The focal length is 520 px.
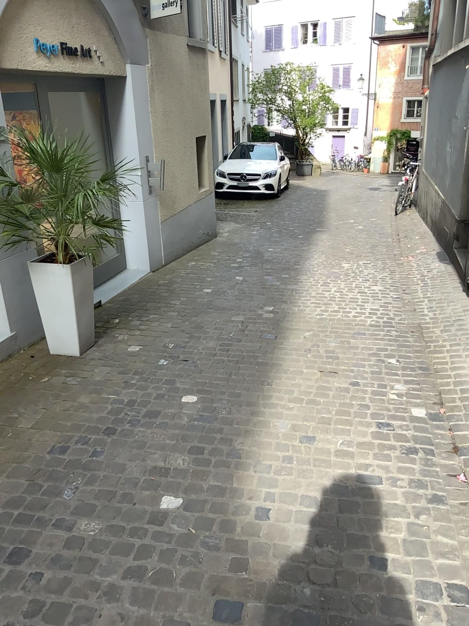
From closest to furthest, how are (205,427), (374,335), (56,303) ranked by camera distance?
1. (205,427)
2. (56,303)
3. (374,335)

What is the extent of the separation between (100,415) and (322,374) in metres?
1.45

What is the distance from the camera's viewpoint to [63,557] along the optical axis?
6.51 feet

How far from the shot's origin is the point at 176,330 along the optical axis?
167 inches

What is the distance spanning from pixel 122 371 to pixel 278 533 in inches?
69.3

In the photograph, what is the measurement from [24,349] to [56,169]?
1360 millimetres

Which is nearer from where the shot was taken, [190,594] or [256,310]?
[190,594]

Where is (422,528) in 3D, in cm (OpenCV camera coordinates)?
(77, 91, 213)

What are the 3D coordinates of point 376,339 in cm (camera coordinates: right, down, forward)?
(110, 26, 402)

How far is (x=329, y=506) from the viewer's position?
7.40 feet

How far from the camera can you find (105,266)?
4.97 meters

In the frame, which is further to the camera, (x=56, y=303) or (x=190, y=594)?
(x=56, y=303)

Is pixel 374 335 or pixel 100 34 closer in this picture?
pixel 374 335

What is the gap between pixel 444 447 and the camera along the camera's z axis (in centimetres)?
266

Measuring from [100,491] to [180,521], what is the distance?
1.40 ft

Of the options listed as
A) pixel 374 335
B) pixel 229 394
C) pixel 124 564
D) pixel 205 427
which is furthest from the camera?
pixel 374 335

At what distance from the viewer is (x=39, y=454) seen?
2623mm

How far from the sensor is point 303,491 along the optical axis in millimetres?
2346

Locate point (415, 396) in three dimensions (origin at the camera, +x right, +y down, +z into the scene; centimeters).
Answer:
(111, 55, 319)

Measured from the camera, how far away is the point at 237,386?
3320mm

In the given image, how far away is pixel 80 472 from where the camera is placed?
2488 mm

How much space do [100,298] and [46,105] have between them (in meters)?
1.71

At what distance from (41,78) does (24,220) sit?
1690 mm
